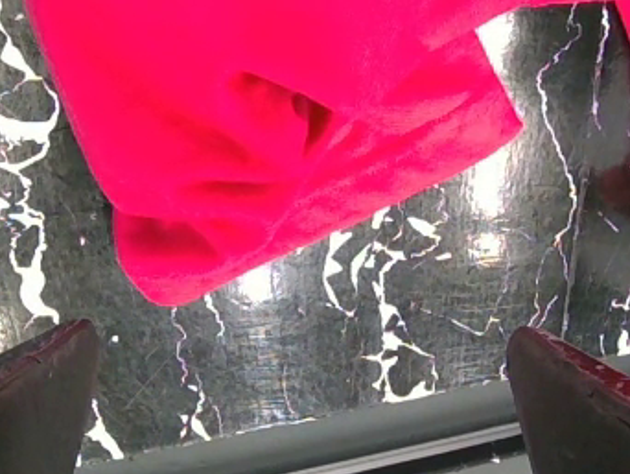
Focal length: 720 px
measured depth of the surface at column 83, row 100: 18.5 cm
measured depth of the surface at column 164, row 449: 27.8 cm
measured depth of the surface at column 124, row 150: 18.9 cm
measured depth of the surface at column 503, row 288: 29.4 cm
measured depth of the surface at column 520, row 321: 30.3 cm
